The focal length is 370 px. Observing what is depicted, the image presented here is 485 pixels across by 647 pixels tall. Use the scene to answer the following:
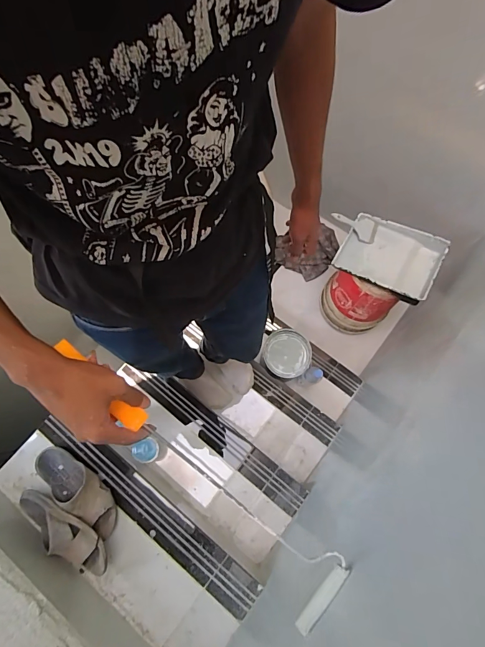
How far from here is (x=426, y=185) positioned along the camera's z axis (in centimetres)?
160.4

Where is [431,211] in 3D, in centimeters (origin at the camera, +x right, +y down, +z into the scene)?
(77.5, -45.6, 157.9)

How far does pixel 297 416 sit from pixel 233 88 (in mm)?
1303

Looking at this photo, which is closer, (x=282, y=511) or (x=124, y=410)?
(x=124, y=410)

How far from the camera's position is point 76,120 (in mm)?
248

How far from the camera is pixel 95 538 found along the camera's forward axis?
83.8 cm

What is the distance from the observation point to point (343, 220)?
1.62 m

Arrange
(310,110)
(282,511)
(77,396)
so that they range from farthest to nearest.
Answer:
(282,511) > (310,110) > (77,396)

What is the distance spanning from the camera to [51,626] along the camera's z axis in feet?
2.30

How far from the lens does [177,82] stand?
0.25 m

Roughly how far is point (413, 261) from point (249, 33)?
145.2cm

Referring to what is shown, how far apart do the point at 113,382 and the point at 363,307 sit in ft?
4.67

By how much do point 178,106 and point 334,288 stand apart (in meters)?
1.55

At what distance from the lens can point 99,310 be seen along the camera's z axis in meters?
0.49

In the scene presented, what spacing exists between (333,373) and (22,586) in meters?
1.37

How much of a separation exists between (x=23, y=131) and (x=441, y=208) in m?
1.66

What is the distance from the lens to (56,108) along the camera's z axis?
24.3cm

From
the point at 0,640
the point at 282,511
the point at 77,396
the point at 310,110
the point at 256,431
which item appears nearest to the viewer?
the point at 77,396

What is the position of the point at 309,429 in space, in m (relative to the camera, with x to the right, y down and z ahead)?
(0.259, 0.414, 1.430)

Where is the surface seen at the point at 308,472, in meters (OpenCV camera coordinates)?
(0.240, 0.552, 1.345)

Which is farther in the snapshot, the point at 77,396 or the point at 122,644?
the point at 122,644

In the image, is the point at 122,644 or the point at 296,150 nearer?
the point at 296,150

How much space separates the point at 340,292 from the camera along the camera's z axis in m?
1.70
